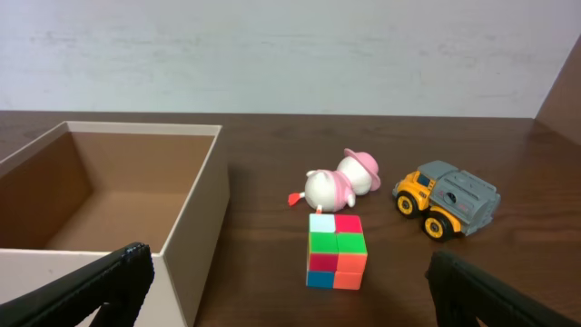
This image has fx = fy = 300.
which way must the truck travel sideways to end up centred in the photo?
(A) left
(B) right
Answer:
A
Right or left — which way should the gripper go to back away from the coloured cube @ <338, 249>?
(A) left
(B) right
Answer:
A
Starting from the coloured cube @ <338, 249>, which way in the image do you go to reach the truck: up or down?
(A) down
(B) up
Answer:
B
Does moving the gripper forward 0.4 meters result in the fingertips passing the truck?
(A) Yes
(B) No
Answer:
A
